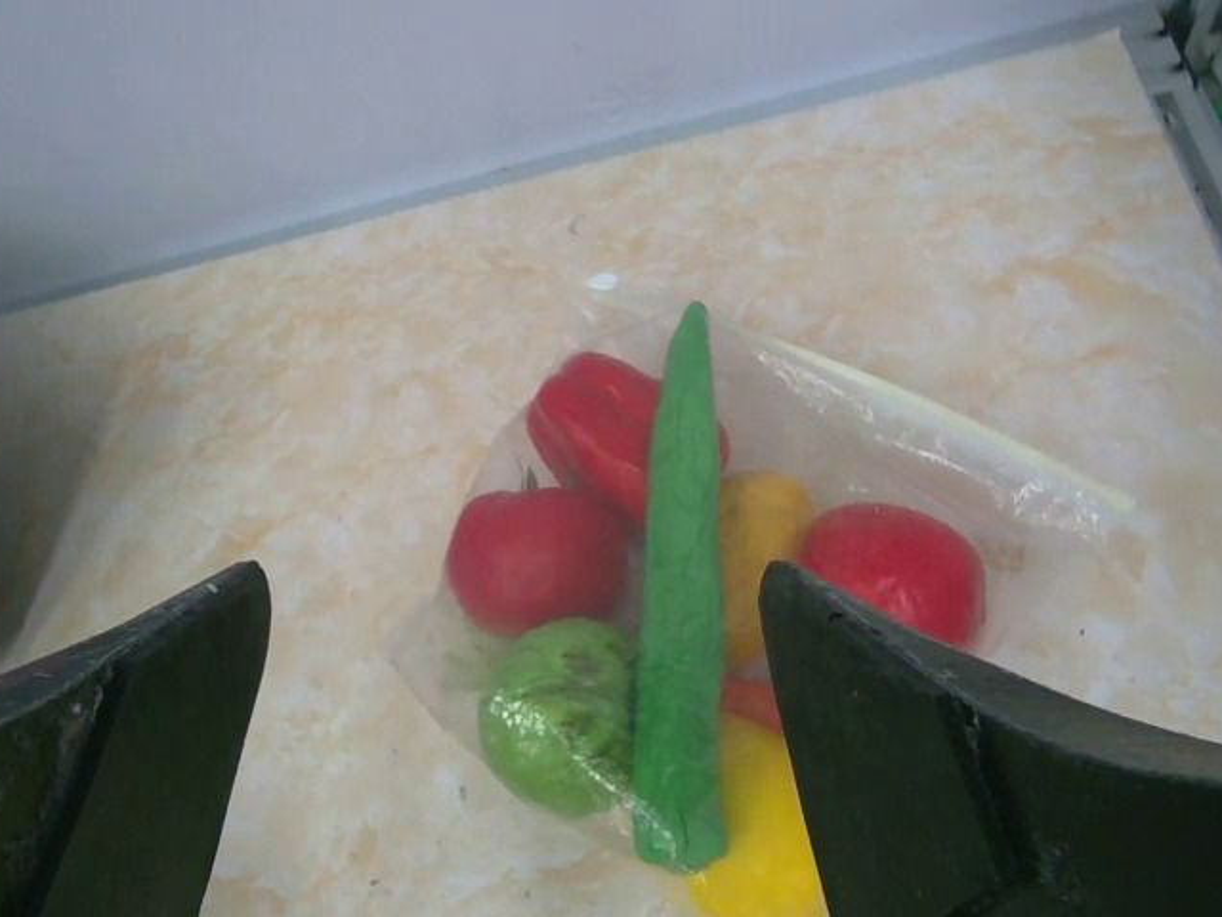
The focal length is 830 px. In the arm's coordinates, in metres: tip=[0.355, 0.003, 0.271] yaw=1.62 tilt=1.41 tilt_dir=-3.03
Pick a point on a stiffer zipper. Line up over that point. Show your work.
Stiffer zipper: at (949, 430)
Spot straight below the gripper: (682, 745)
Error right in the image ≈ 0.124 m
Error up in the image ≈ 0.154 m
Image right, in the arm's axes = (cos(yaw), sin(yaw)) = (cos(1.62), sin(1.62)) = (-0.049, 0.999)
Image up, in the arm's axes = (-sin(yaw), cos(yaw)) = (-0.999, -0.049)
Move = error right × image right + error up × image up = 0.124 × (-0.049, 0.999) + 0.154 × (-0.999, -0.049) = (-0.160, 0.116) m
Target = tip + move = (0.355, 0.003) + (-0.160, 0.116) = (0.195, 0.119) m
Distance to move = √((-0.160)² + 0.116²) = 0.198 m
Lined up before moving (within 0.02 m)? 0.198 ≥ 0.02, so no
